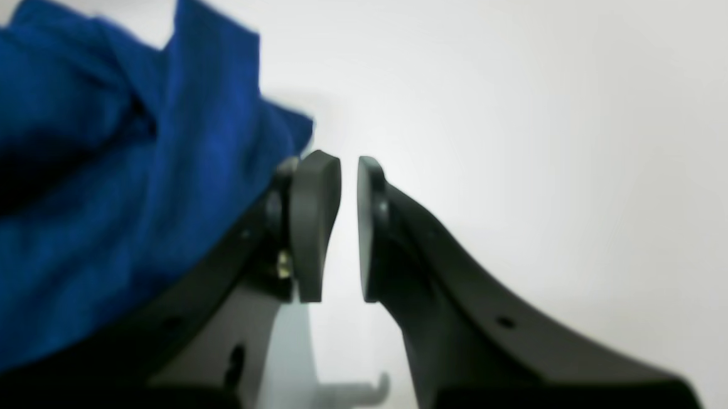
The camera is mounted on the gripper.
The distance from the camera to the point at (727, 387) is 0.248 m.
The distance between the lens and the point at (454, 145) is 0.208 m.
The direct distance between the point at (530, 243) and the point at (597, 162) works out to 0.078 m.
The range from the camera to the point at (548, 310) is 0.213 m.
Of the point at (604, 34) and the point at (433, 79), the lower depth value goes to the point at (433, 79).
